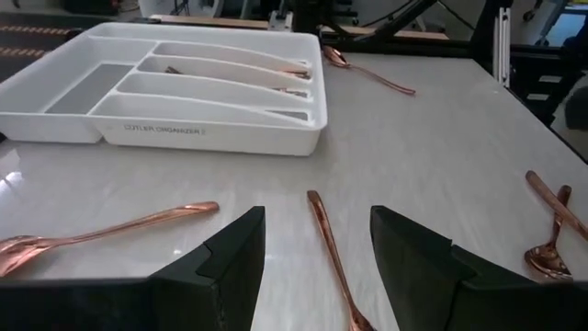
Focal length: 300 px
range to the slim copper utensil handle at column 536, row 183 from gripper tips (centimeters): 35
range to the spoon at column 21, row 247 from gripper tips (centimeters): 27
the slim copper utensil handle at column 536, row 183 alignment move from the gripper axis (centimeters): 26 right and 7 down
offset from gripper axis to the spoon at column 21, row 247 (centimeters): 23 left and 9 down
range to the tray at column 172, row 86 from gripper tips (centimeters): 37
